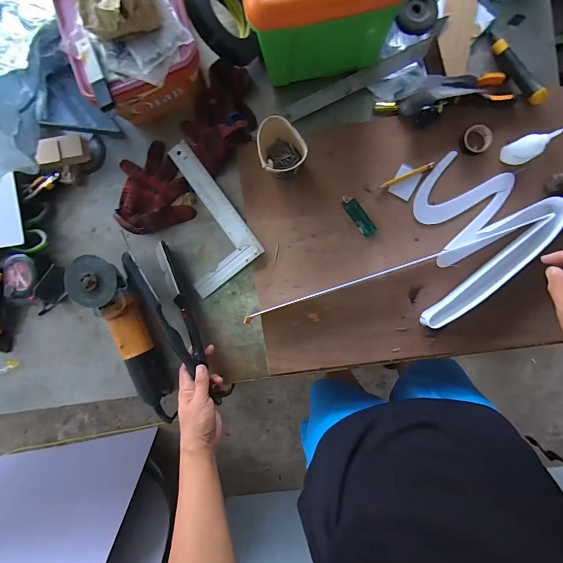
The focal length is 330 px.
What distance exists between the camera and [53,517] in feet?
4.786

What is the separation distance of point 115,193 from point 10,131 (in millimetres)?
198

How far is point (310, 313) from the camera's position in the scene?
58.1 cm

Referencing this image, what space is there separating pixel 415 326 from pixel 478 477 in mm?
251

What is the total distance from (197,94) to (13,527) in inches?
71.35

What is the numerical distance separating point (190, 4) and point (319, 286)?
0.478m

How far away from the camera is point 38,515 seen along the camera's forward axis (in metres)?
1.418

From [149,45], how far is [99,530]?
200.4cm

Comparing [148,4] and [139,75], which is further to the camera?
[139,75]

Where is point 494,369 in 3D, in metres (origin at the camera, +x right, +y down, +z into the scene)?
(0.841, 0.347, 1.288)

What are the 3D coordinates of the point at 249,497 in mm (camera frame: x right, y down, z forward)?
(-135, 905, 1369)

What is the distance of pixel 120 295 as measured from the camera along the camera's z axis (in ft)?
1.824

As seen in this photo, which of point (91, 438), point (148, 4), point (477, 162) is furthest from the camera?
point (91, 438)

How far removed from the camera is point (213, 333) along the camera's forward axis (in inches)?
24.55

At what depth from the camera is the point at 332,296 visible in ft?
1.912

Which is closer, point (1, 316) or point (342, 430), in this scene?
point (342, 430)

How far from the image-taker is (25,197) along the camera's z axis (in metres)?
0.597

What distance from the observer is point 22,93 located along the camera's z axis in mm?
451

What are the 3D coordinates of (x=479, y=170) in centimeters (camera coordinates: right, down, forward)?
(33.9, -19.1, 55.9)

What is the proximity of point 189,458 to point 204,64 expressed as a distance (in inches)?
23.94

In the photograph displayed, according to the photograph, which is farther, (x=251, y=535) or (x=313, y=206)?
(x=251, y=535)

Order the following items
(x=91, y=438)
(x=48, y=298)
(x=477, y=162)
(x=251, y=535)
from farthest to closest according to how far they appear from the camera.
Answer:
(x=91, y=438), (x=251, y=535), (x=48, y=298), (x=477, y=162)

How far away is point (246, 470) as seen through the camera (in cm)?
138.0
